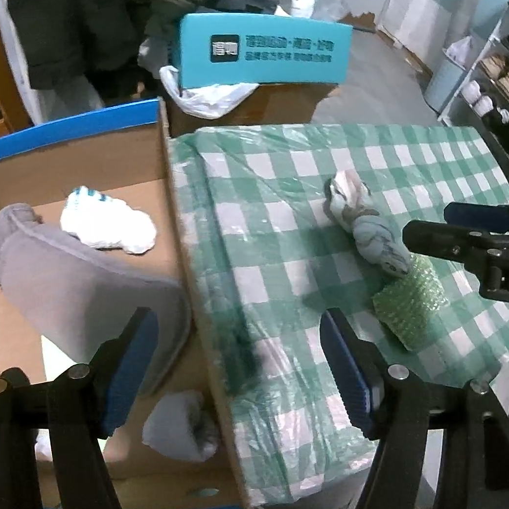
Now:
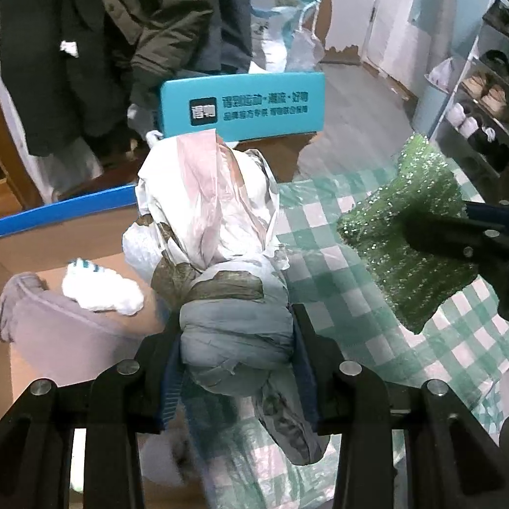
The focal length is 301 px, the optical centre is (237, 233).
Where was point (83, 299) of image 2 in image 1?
[85, 234]
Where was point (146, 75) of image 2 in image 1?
[166, 7]
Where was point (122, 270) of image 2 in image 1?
[133, 201]
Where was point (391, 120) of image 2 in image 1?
[404, 89]
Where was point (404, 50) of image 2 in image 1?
[422, 23]
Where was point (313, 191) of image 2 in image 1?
[342, 136]
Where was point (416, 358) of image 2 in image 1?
[442, 321]
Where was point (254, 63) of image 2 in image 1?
[280, 7]
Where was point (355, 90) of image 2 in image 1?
[369, 56]
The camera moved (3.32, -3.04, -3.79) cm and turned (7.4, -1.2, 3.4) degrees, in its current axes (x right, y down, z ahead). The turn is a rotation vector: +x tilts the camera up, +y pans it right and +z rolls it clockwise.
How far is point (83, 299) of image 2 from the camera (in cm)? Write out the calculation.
Same point in image 1: (85, 234)
Lens distortion: too large to triangulate
Depth ≈ 28.6 cm
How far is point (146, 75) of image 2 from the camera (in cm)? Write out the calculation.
Same point in image 1: (166, 7)
Lens distortion: too large to triangulate
Depth ≈ 45.1 cm
